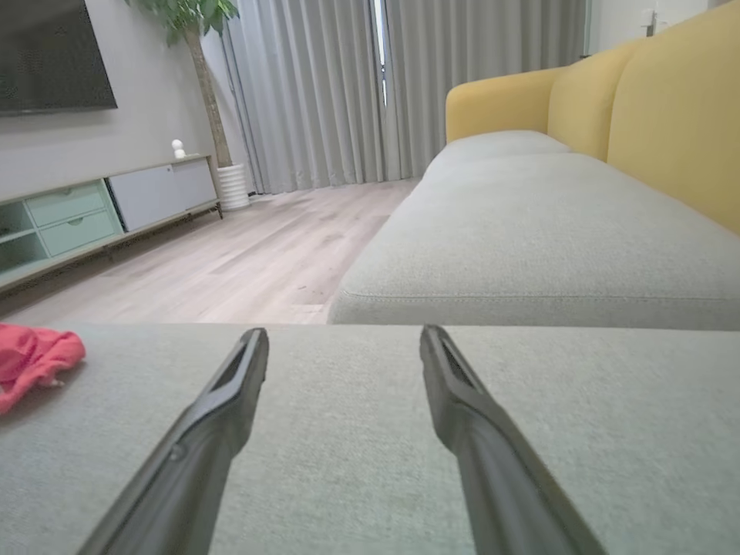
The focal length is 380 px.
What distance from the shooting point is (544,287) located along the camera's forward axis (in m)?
0.456

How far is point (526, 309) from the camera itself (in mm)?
453

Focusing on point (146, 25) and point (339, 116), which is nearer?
point (146, 25)

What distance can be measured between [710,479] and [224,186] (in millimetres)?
3310

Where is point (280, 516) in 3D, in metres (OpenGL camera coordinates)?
(-0.040, -0.108, -0.161)

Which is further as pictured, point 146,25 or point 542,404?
point 146,25

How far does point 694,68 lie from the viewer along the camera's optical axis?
0.763 metres

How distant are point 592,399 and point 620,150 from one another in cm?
120.2

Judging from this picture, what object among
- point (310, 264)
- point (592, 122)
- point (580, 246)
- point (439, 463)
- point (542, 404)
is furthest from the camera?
point (310, 264)

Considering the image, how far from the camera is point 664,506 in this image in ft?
0.502

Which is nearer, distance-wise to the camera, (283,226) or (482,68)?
(283,226)

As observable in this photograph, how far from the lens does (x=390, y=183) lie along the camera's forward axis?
11.165 feet

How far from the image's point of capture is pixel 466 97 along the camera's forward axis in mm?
2474

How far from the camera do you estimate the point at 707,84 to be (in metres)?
0.712

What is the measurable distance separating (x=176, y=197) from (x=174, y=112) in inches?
36.55

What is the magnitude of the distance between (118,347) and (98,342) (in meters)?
0.038

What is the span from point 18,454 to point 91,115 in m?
2.780

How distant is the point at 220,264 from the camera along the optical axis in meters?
1.853

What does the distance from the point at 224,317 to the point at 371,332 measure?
1.066 meters

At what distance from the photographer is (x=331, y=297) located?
1.310m

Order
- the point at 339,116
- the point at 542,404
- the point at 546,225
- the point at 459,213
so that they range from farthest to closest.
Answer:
the point at 339,116, the point at 459,213, the point at 546,225, the point at 542,404

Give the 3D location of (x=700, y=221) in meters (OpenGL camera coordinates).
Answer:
(0.465, 0.078, -0.567)

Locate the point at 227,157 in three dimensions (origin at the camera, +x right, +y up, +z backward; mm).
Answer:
(-1199, 1003, -3182)
